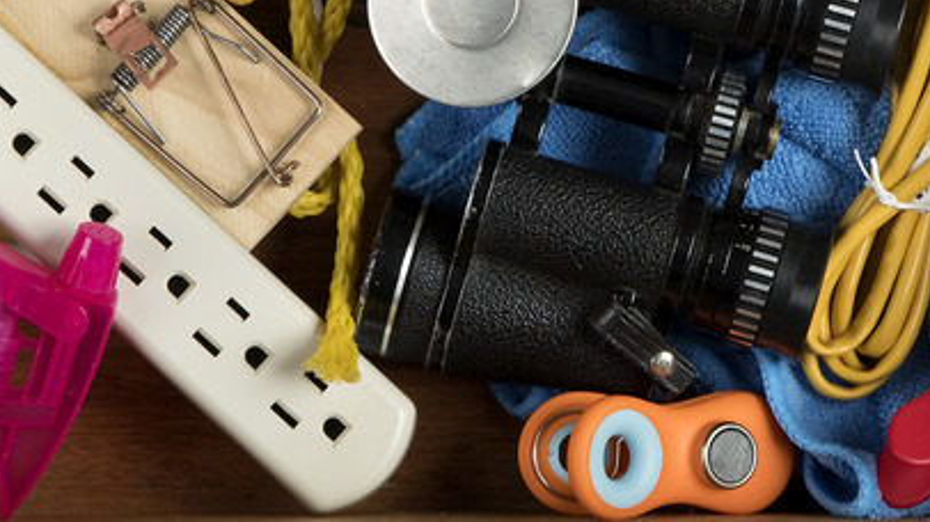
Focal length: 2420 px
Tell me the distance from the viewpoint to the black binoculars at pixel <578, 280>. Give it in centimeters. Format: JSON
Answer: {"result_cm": 71.5}
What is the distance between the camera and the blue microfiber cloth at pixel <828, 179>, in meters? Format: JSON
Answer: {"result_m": 0.732}
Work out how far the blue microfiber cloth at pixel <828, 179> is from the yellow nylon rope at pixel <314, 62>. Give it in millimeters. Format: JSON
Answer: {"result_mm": 159}
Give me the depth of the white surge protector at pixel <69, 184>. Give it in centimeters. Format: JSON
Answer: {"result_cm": 70.7}
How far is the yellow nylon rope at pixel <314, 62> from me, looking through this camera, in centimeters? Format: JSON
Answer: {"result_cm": 73.2}
